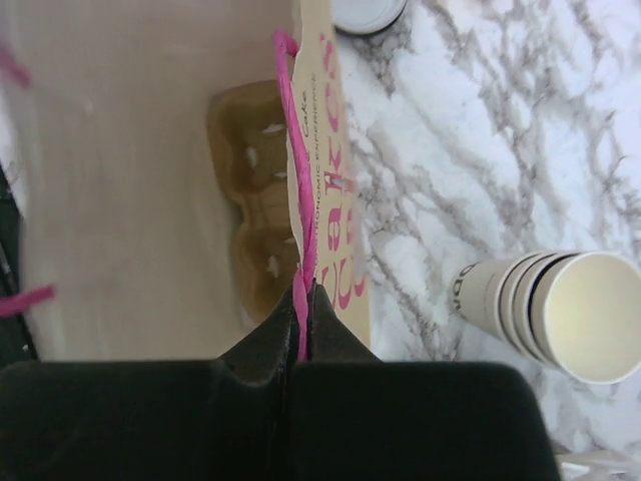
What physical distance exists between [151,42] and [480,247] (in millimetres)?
394

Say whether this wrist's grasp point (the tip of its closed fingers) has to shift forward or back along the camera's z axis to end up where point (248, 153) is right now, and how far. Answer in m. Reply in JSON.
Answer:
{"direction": "forward", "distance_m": 0.217}

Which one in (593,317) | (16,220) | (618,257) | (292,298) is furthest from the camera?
(16,220)

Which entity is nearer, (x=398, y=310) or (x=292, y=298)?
(x=292, y=298)

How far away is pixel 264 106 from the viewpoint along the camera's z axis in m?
0.35

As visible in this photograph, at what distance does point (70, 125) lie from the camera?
1.207ft

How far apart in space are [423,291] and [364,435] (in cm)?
39.8

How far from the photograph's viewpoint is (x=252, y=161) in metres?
0.36

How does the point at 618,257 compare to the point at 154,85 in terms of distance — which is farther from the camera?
the point at 154,85

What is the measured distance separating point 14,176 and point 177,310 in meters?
0.20

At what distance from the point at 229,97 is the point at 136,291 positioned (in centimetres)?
20.2

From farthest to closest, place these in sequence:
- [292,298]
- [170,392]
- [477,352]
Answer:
[477,352]
[292,298]
[170,392]

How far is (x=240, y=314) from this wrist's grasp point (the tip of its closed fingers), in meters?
0.25

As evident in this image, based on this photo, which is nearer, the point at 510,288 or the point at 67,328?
the point at 510,288

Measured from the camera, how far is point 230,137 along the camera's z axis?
35.8 centimetres

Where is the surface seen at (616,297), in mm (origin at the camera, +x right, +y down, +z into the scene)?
(214, 40, 283)

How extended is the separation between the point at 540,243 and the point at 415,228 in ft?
0.48

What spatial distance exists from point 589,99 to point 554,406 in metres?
0.35

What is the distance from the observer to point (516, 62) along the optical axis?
1.416 feet

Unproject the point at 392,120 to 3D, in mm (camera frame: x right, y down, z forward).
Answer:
(72, -128, 412)

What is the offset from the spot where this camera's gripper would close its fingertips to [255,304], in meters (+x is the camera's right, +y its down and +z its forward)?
(-0.055, 0.036, 0.207)

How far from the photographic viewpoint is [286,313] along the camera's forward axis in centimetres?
11.3

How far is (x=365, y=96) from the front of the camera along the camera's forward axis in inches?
16.07

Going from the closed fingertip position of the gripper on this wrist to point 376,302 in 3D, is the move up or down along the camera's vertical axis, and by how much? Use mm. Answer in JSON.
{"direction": "down", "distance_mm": 42}

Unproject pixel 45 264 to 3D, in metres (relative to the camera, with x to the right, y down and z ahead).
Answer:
(-0.262, 0.020, 0.367)

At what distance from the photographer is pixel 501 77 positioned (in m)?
0.43

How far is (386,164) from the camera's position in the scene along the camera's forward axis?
0.41 meters
